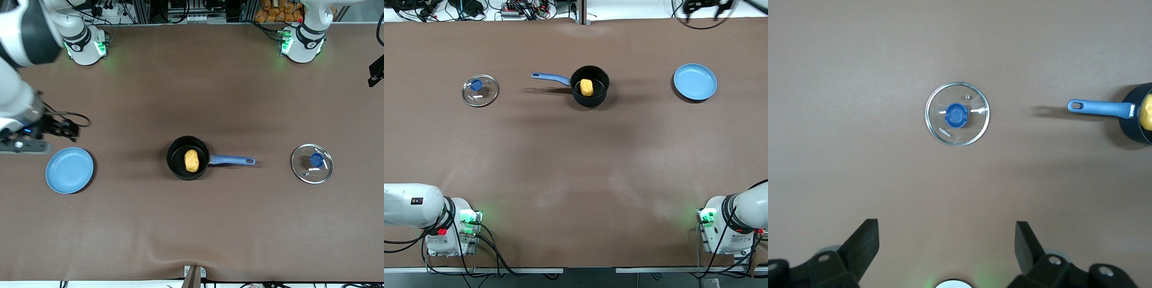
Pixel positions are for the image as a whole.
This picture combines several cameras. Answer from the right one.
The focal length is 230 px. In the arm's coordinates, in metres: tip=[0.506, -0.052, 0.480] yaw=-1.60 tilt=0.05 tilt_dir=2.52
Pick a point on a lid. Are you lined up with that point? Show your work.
Lid: pixel (957, 115)
Going straight down, the gripper lands at: (963, 146)
Error right in the image: about -0.011 m
Error up in the image: about 0.088 m
Image right, in the arm's axes = (cos(yaw), sin(yaw)) = (cos(-1.60), sin(-1.60)) = (-0.029, -1.000)
Image up, in the arm's axes = (-sin(yaw), cos(yaw)) = (1.000, -0.029)
Move = error right * image right + error up * image up = -0.011 * (-0.029, -1.000) + 0.088 * (1.000, -0.029) = (0.088, 0.008) m
Goal = tip + move = (0.506, -0.052) + (0.088, 0.008) = (0.594, -0.044) m
Distance to move = sqrt(0.088^2 + 0.008^2) = 0.088 m
Lined up (within 0.02 m)? 0.088 >= 0.02, so no
